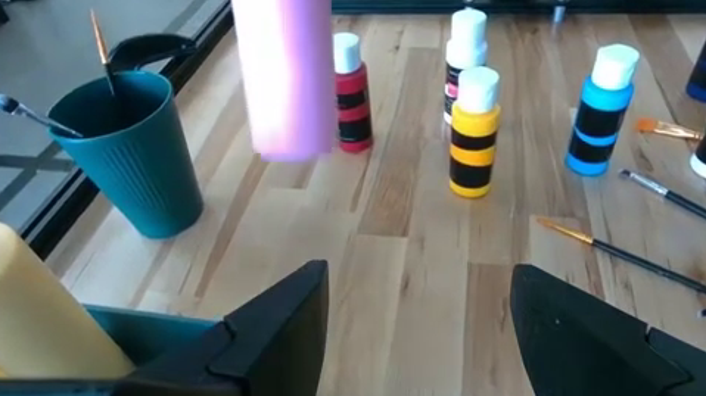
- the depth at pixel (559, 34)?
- ~54.2cm
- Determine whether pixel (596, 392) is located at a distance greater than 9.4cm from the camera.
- No
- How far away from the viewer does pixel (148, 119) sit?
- ~30.8cm
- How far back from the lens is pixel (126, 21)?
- ~299.1cm
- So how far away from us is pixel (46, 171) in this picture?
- ~194.1cm
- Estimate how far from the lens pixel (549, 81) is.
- ~47.6cm
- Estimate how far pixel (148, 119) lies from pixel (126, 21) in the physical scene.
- ~312.9cm
